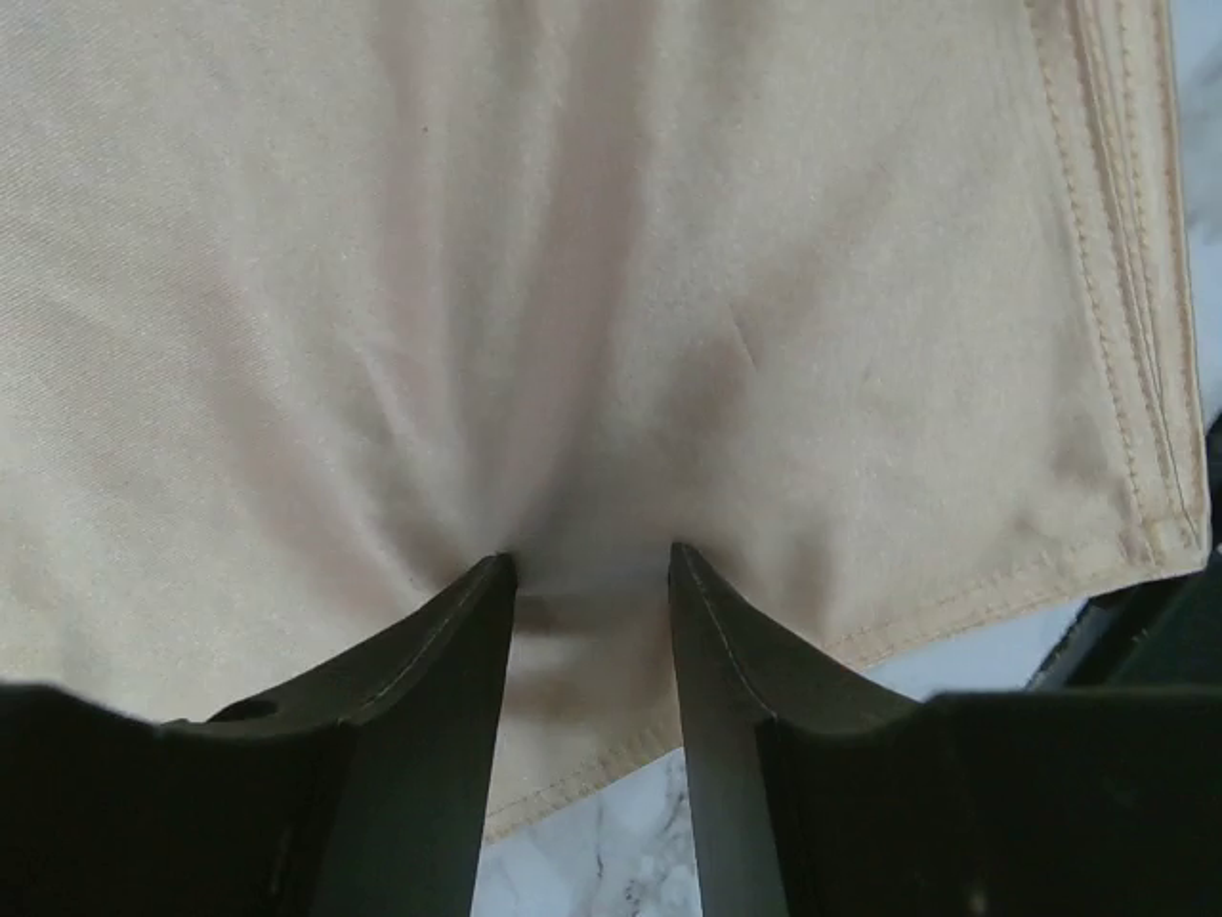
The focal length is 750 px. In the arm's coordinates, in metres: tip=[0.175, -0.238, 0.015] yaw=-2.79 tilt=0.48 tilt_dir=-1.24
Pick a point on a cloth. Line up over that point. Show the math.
Cloth: pixel (388, 295)
Going straight down, the gripper lands at: (584, 559)
Gap right in the image ≈ -0.033 m
Gap up in the image ≈ 0.053 m
Image right, in the arm's axes = (cos(yaw), sin(yaw)) = (cos(-2.79), sin(-2.79)) = (-0.939, -0.344)
Image up, in the arm's axes = (-sin(yaw), cos(yaw)) = (0.344, -0.939)
Move = gap right * image right + gap up * image up = -0.033 * (-0.939, -0.344) + 0.053 * (0.344, -0.939) = (0.049, -0.038) m
Target = tip + move = (0.175, -0.238) + (0.049, -0.038) = (0.224, -0.276) m
Length of the move = sqrt(0.049^2 + (-0.038)^2) = 0.062 m
Lined up already (within 0.02 m)? 0.062 >= 0.02, so no
